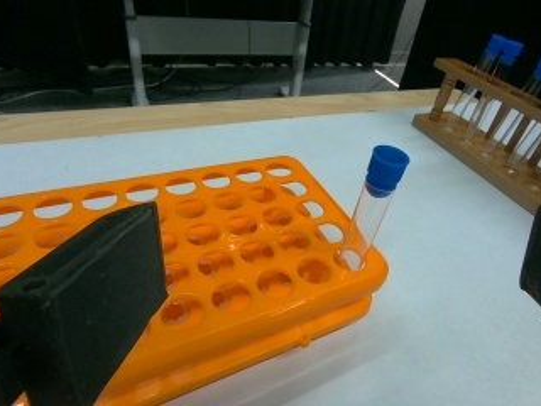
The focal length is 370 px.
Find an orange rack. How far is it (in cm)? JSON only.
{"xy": [264, 291], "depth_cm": 17.9}
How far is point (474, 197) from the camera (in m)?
0.362
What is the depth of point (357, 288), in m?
0.191
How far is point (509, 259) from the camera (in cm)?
29.8
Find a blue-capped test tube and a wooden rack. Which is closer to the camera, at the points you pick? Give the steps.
Blue-capped test tube: at (391, 159), depth ≈ 15.6 cm
Wooden rack: at (535, 188), depth ≈ 36.8 cm
Comparison: 15.6 < 36.8
Closer to the camera: blue-capped test tube
